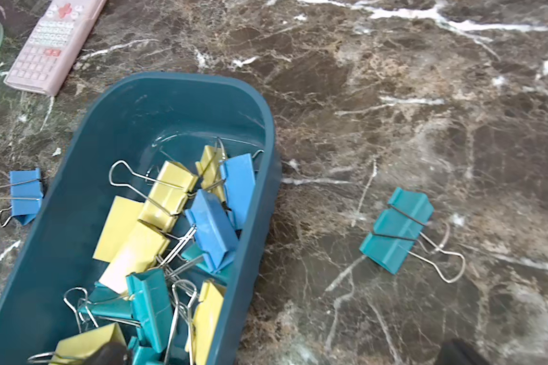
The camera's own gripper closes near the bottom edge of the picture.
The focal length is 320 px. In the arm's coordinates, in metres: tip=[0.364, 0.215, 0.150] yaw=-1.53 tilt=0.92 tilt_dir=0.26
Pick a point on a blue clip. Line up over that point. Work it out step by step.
Blue clip: pixel (216, 237)
Spot straight below the gripper: (336, 348)
Gap right in the image ≈ -0.072 m
Gap up in the image ≈ 0.063 m
Image right, in the arm's axes = (cos(yaw), sin(yaw)) = (cos(-1.53), sin(-1.53)) = (0.041, -0.999)
Image up, in the arm's axes = (-sin(yaw), cos(yaw)) = (0.999, 0.041)
Move = gap right × image right + gap up × image up = -0.072 × (0.041, -0.999) + 0.063 × (0.999, 0.041) = (0.060, 0.075) m
Goal = tip + move = (0.364, 0.215) + (0.060, 0.075) = (0.424, 0.290) m
Length of the move = √(0.060² + 0.075²) = 0.096 m
Lined up before moving (within 0.02 m)? 0.096 ≥ 0.02, so no
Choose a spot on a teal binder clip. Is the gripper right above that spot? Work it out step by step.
Teal binder clip: pixel (152, 311)
Spot straight below the gripper: (336, 348)
Gap right in the image ≈ -0.122 m
Gap up in the image ≈ 0.020 m
Image right, in the arm's axes = (cos(yaw), sin(yaw)) = (cos(-1.53), sin(-1.53)) = (0.041, -0.999)
Image up, in the arm's axes = (-sin(yaw), cos(yaw)) = (0.999, 0.041)
Move = gap right × image right + gap up × image up = -0.122 × (0.041, -0.999) + 0.020 × (0.999, 0.041) = (0.015, 0.123) m
Goal = tip + move = (0.364, 0.215) + (0.015, 0.123) = (0.379, 0.338) m
Length of the move = √(0.015² + 0.123²) = 0.124 m
Lined up (within 0.02 m)? 0.124 ≥ 0.02, so no
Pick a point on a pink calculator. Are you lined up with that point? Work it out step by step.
Pink calculator: pixel (40, 69)
Spot straight below the gripper: (336, 348)
Gap right in the image ≈ -0.321 m
Gap up in the image ≈ 0.267 m
Image right, in the arm's axes = (cos(yaw), sin(yaw)) = (cos(-1.53), sin(-1.53)) = (0.041, -0.999)
Image up, in the arm's axes = (-sin(yaw), cos(yaw)) = (0.999, 0.041)
Move = gap right × image right + gap up × image up = -0.321 × (0.041, -0.999) + 0.267 × (0.999, 0.041) = (0.254, 0.332) m
Goal = tip + move = (0.364, 0.215) + (0.254, 0.332) = (0.618, 0.547) m
Length of the move = √(0.254² + 0.332²) = 0.418 m
Lined up (within 0.02 m)? 0.418 ≥ 0.02, so no
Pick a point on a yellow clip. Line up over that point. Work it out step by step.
Yellow clip: pixel (126, 209)
Spot straight below the gripper: (336, 348)
Gap right in the image ≈ -0.166 m
Gap up in the image ≈ 0.096 m
Image right, in the arm's axes = (cos(yaw), sin(yaw)) = (cos(-1.53), sin(-1.53)) = (0.041, -0.999)
Image up, in the arm's axes = (-sin(yaw), cos(yaw)) = (0.999, 0.041)
Move = gap right × image right + gap up × image up = -0.166 × (0.041, -0.999) + 0.096 × (0.999, 0.041) = (0.089, 0.170) m
Goal = tip + move = (0.364, 0.215) + (0.089, 0.170) = (0.453, 0.385) m
Length of the move = √(0.089² + 0.170²) = 0.192 m
Lined up before moving (within 0.02 m)? 0.192 ≥ 0.02, so no
